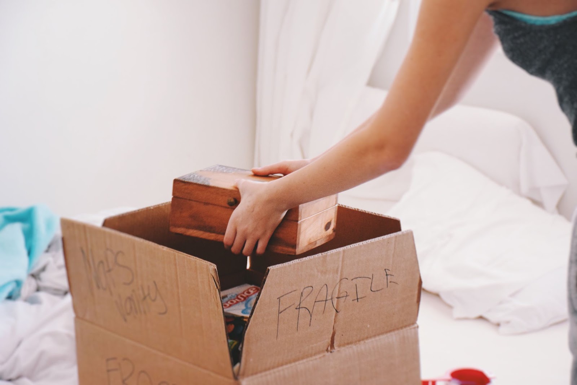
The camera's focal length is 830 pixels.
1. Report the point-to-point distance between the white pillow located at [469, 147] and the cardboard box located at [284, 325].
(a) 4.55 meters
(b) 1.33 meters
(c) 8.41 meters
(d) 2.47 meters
b
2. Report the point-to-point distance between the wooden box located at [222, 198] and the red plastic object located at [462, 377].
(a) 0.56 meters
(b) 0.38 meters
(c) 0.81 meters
a
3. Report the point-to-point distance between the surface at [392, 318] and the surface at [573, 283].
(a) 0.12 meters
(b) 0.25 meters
b
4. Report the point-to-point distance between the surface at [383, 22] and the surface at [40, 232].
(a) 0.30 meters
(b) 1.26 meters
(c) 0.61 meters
b
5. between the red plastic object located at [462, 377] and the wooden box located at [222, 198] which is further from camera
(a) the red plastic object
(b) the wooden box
a
